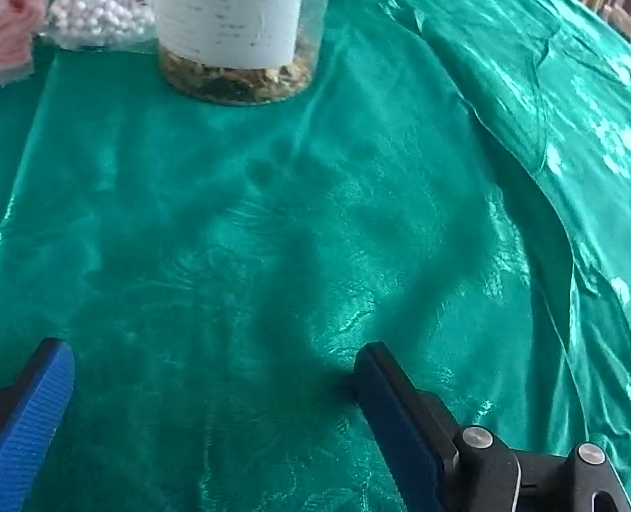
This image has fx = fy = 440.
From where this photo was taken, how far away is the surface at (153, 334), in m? about 0.12 m
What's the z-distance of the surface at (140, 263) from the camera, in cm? about 14 cm
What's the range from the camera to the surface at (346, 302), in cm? about 15 cm
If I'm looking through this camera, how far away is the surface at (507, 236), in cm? about 18 cm
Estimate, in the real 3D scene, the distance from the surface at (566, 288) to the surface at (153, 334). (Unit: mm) about 164 mm
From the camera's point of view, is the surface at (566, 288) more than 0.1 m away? yes
